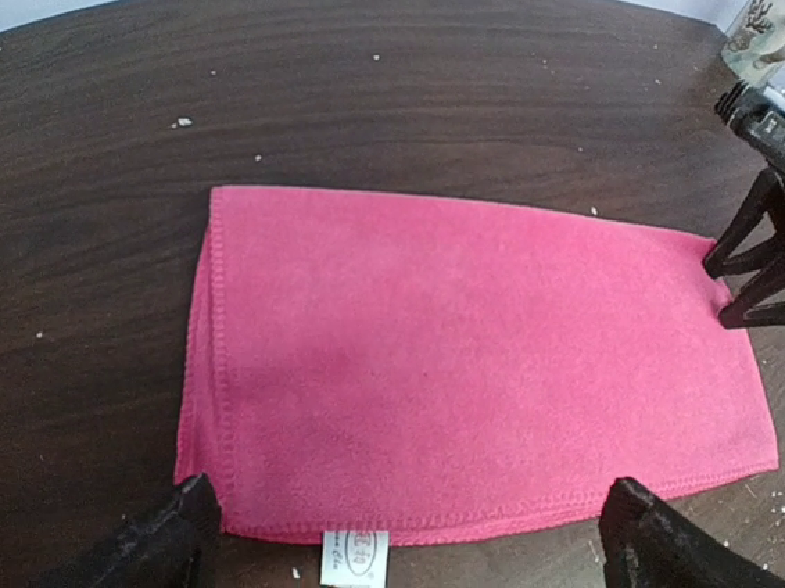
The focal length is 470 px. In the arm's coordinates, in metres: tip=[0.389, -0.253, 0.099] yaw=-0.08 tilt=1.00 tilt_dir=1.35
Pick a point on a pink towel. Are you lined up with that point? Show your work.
Pink towel: at (426, 369)
Spot straight below the gripper: (365, 519)
Offset right in the picture ≈ 0.022 m
Offset up in the picture ≈ 0.062 m
Picture right, in the arm's axes = (cos(yaw), sin(yaw)) = (cos(-0.08), sin(-0.08)) = (0.997, -0.080)
Picture up, in the arm's axes = (-sin(yaw), cos(yaw)) = (0.080, 0.997)
Move = offset right · picture right + offset up · picture up = 0.022 · (0.997, -0.080) + 0.062 · (0.080, 0.997) = (0.027, 0.060) m
Goal = tip + move = (0.389, -0.253) + (0.027, 0.060) = (0.416, -0.193) m
Length of the move = √(0.027² + 0.060²) = 0.066 m
Lined up (within 0.02 m)? 0.066 ≥ 0.02, so no
